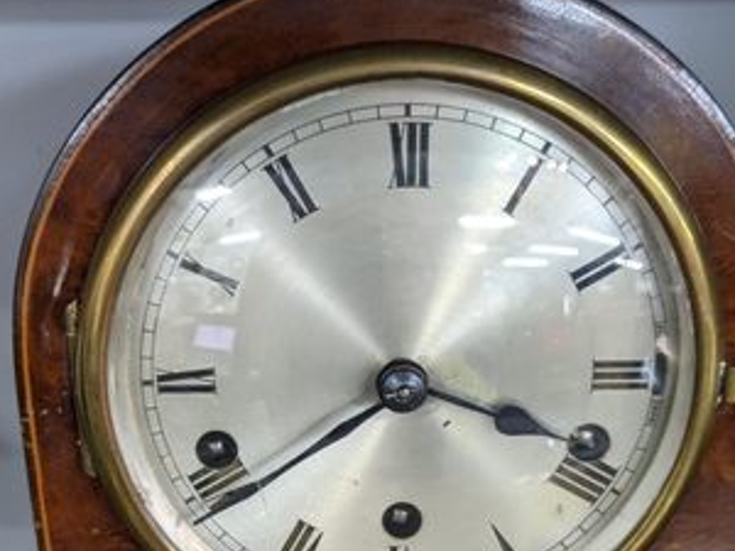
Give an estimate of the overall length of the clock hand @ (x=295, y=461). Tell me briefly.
Lengthwise, the clock hand @ (x=295, y=461) comes in at around 6.7 centimetres.
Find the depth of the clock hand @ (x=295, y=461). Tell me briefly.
From the viewpoint of this photo, the clock hand @ (x=295, y=461) is 51.4 centimetres away.
